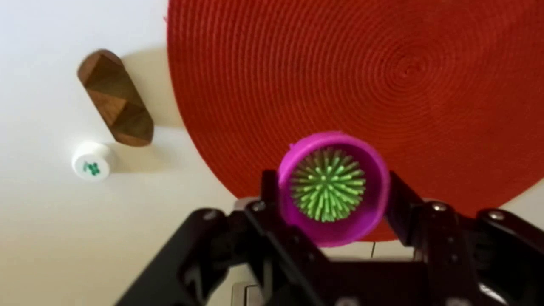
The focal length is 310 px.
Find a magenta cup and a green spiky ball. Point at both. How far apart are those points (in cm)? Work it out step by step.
Magenta cup: at (329, 234), depth ≈ 15.7 cm
Green spiky ball: at (327, 181), depth ≈ 15.3 cm
Gap across the image ≈ 2.7 cm
Depth gap = 15.7 − 15.3 = 0.4 cm
Distance = √(gap across the image² + depth gap²) = √(2.7² + 0.4²) = 2.7 cm
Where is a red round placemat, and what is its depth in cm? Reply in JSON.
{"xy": [412, 73], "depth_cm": 24.6}
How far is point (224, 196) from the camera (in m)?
0.298
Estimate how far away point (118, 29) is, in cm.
21.8
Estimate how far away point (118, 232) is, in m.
0.310
